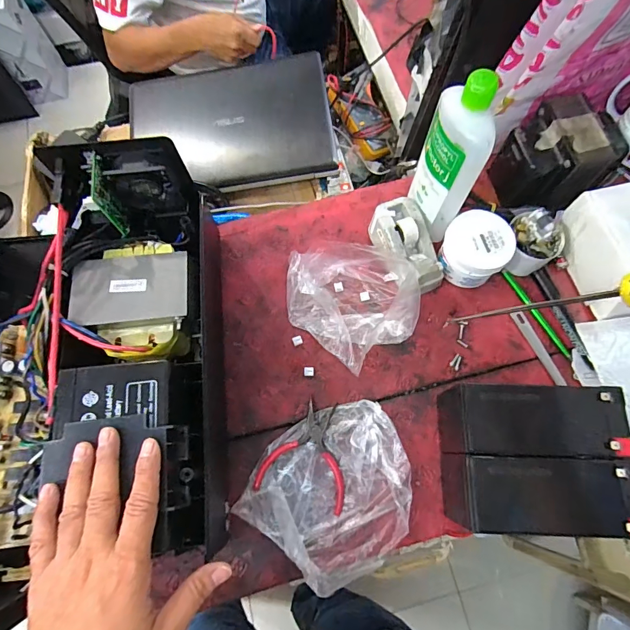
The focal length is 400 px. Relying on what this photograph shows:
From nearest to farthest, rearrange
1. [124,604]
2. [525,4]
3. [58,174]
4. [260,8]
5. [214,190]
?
1. [124,604]
2. [58,174]
3. [525,4]
4. [214,190]
5. [260,8]

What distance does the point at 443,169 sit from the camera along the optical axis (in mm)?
421

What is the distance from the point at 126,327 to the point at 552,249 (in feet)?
1.582

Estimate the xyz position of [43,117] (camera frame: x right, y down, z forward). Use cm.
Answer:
(-113.9, -82.9, 167.2)

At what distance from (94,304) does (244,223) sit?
0.236m

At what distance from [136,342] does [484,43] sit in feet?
1.605

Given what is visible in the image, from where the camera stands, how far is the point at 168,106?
654 millimetres

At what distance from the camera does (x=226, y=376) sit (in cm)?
47.2

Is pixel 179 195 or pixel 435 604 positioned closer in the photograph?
pixel 179 195

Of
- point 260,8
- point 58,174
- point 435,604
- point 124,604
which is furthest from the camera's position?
point 435,604

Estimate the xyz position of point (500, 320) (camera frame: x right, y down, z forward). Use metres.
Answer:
(0.229, 0.007, 0.491)

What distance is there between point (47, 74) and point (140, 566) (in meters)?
1.993

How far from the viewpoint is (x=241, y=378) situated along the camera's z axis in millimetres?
473

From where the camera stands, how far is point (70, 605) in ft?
0.845

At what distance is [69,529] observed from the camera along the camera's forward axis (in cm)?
28.2

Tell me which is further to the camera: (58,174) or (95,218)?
(95,218)

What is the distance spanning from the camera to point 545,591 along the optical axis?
1.143 m

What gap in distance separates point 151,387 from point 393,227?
320mm

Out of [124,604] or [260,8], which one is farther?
[260,8]

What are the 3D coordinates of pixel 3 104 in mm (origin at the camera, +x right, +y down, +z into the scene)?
(-1190, -803, 1525)

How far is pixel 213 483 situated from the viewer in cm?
36.9

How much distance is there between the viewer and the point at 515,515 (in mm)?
351

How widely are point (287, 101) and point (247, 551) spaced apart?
2.101 ft
